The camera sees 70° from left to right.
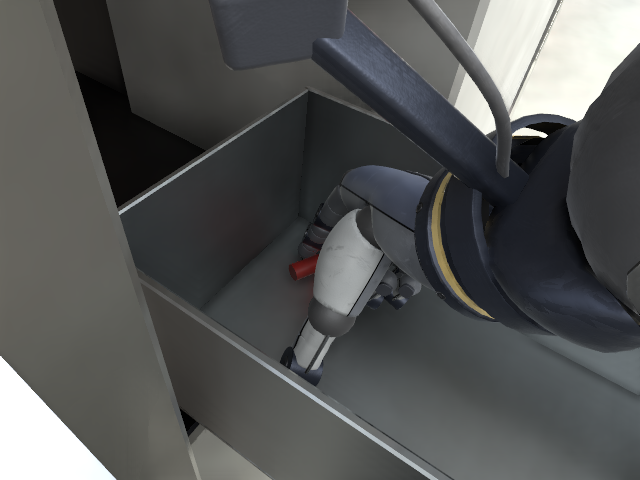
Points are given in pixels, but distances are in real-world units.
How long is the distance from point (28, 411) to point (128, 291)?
28 millimetres

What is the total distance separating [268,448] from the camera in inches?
7.87

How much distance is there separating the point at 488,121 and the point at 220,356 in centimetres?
35.6

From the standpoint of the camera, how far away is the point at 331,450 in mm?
160

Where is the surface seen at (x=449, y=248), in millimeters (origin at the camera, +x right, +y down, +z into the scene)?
(37, 2, 131)

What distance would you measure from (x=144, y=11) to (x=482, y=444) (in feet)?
1.260

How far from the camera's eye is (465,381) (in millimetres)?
271

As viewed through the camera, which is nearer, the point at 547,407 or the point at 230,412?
the point at 230,412

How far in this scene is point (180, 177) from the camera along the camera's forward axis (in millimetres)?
213

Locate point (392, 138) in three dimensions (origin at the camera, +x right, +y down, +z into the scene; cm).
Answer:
(4.2, -5.9, 26.5)

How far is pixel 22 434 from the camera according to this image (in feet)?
0.288

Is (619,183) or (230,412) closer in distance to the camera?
(619,183)

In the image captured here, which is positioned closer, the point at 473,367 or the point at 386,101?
the point at 386,101

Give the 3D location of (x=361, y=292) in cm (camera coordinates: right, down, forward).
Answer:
(1.8, 2.3, 19.7)

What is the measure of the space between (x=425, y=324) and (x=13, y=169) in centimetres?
26.7

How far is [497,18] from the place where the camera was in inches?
10.04

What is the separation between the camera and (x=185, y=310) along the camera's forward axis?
161 millimetres

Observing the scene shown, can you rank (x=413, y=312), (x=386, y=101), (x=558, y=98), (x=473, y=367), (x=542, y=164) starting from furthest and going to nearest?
(x=558, y=98)
(x=413, y=312)
(x=473, y=367)
(x=542, y=164)
(x=386, y=101)

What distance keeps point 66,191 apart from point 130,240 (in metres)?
0.140

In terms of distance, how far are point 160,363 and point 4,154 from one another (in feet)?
0.254

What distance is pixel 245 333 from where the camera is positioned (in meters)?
0.280

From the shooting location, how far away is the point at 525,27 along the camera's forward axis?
13.96 inches

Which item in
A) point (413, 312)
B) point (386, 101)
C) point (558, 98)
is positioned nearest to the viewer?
point (386, 101)
